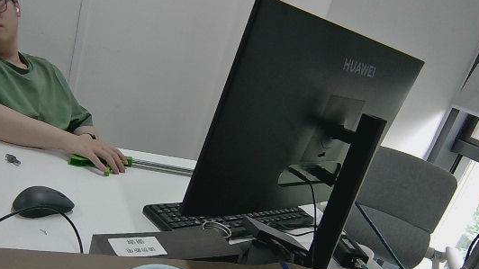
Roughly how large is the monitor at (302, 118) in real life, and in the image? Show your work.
Real size ≈ 31.2 cm
Edge pixels: (265, 210), (341, 27)
Size in the image = √((341 - 265)² + (210 - 27)²) = 198 px
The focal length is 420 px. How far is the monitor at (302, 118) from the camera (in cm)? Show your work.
Distance = focal length × real size / size in the image = 420 × 31.2 / 198 = 66.2 cm
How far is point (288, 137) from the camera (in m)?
0.648
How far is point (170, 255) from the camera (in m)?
0.630
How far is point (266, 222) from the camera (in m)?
0.950
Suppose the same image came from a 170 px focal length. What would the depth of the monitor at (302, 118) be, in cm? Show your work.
Distance = focal length × real size / size in the image = 170 × 31.2 / 198 = 26.8 cm
